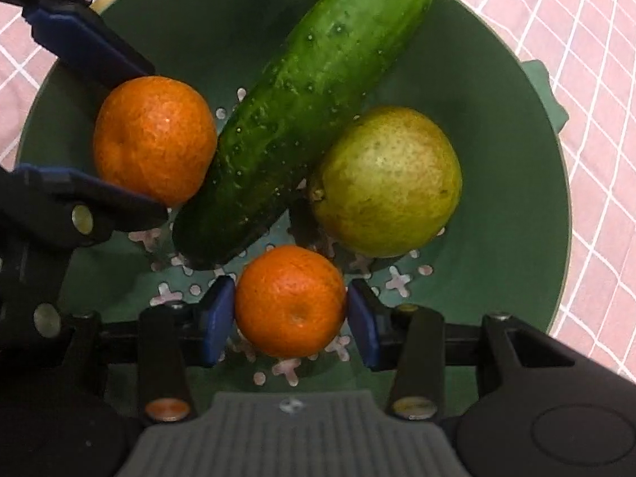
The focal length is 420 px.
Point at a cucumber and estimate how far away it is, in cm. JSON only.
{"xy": [309, 92], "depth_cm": 13.6}
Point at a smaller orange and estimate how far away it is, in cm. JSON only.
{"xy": [290, 292], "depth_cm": 13.4}
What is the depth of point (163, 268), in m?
0.180
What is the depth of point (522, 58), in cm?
24.3
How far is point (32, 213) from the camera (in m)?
0.071
